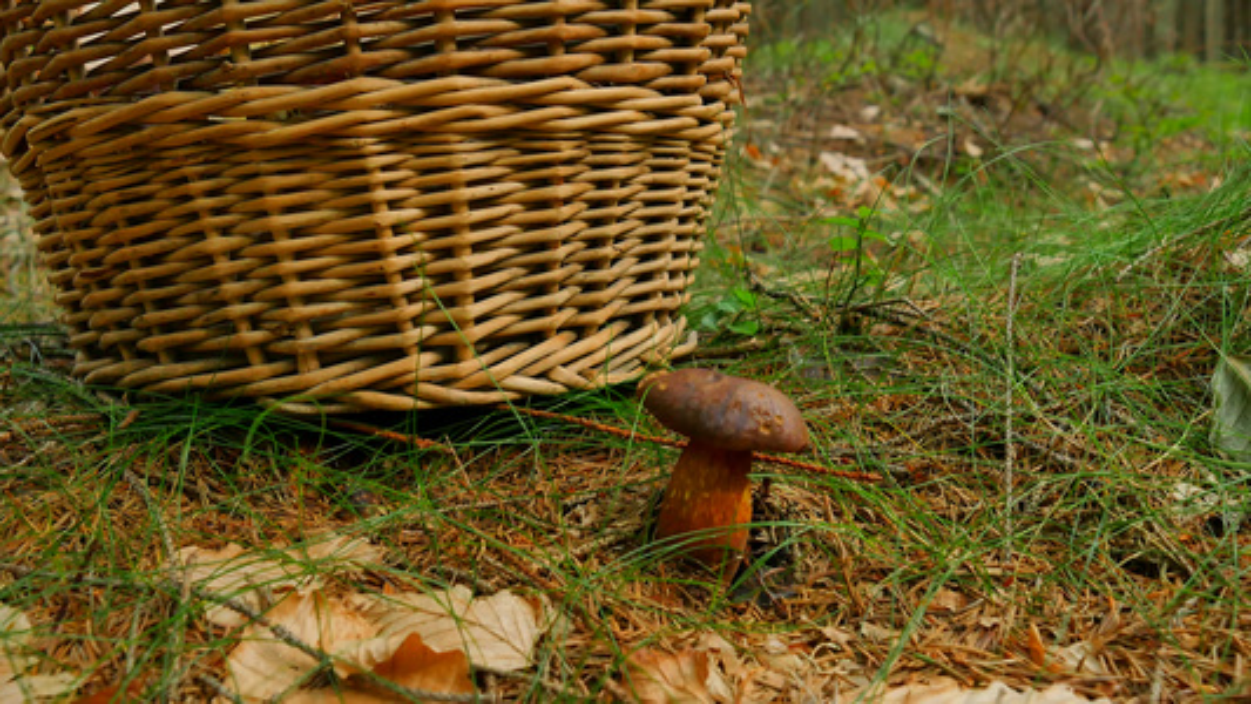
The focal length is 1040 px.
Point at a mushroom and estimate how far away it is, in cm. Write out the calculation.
Location: (717, 456)
Edges: (709, 566), (724, 374)
Apparent span = √((724 − 709)² + (566 − 374)²) = 193 px
Physical span ≈ 7.6 cm
Depth = focal length × physical span / apparent span = 1040 × 7.6 / 193 = 41.0 cm
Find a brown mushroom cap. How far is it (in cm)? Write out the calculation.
Location: (726, 411)
Edges: (639, 386), (806, 432)
Apparent span = √((806 − 639)² + (432 − 386)²) = 173 px
Physical span ≈ 6.7 cm
Depth = focal length × physical span / apparent span = 1040 × 6.7 / 173 = 40.3 cm
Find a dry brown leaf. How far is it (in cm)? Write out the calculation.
Location: (271, 571)
Edges: (184, 578), (379, 550)
Apparent span = √((379 − 184)² + (578 − 550)²) = 197 px
Physical span ≈ 7.6 cm
Depth = focal length × physical span / apparent span = 1040 × 7.6 / 197 = 40.1 cm
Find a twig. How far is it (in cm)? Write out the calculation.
Location: (681, 444)
Edges: (498, 407), (878, 477)
Apparent span = √((878 − 498)² + (477 − 407)²) = 386 px
Physical span ≈ 17.5 cm
Depth = focal length × physical span / apparent span = 1040 × 17.5 / 386 = 47.2 cm
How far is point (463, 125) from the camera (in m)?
0.438
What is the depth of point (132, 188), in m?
0.454
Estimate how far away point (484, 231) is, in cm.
46.1
